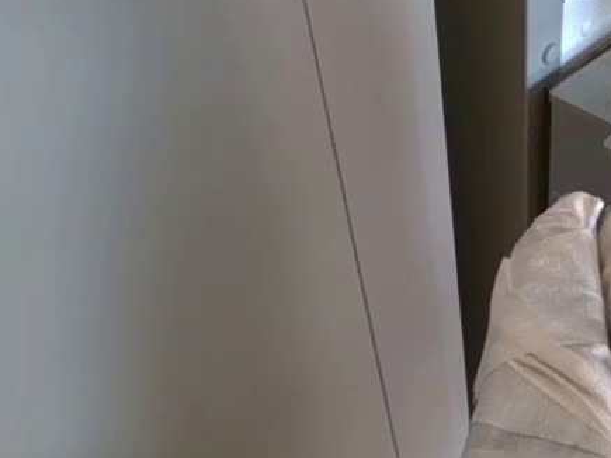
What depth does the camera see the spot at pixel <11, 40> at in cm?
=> approx. 30.0 cm
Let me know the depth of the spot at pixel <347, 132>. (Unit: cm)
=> approx. 40.1 cm
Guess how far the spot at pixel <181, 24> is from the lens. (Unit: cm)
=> approx. 33.4 cm
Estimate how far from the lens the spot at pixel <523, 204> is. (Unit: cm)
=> approx. 48.3 cm
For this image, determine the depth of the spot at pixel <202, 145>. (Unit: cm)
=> approx. 36.5 cm
